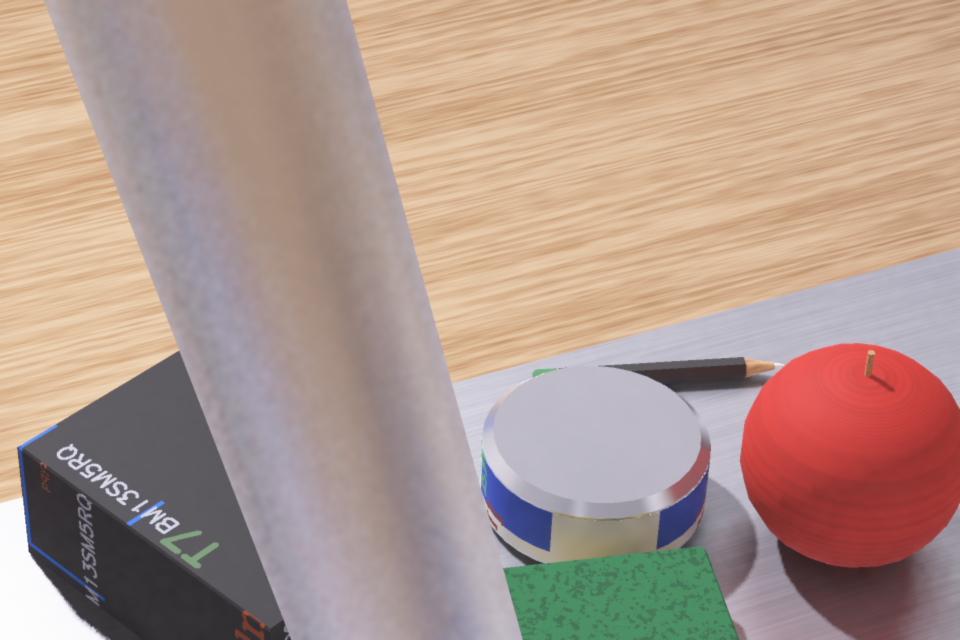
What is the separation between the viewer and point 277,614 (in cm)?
84.4

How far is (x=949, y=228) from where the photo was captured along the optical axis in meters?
2.369

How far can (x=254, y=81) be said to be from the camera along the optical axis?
43.4 centimetres

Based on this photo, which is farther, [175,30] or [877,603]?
[877,603]

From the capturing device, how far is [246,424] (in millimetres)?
499

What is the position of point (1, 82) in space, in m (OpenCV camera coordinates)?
(-0.468, -0.232, 2.507)

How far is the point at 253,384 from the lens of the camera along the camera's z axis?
0.487 m

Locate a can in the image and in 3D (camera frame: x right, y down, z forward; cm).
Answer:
[593,465], at (4.1, 5.3, 93.3)

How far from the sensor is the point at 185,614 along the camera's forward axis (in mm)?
874

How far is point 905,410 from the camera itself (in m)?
0.904

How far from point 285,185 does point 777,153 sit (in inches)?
80.04

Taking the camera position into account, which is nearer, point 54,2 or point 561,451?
point 54,2

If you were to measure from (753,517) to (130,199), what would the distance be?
0.537 metres

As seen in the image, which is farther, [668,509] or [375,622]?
[668,509]

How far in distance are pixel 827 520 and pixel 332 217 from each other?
0.476m

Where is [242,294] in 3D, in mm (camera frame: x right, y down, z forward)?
(-43, -5, 468)

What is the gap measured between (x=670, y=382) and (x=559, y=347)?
3.908 feet

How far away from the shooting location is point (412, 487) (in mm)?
518
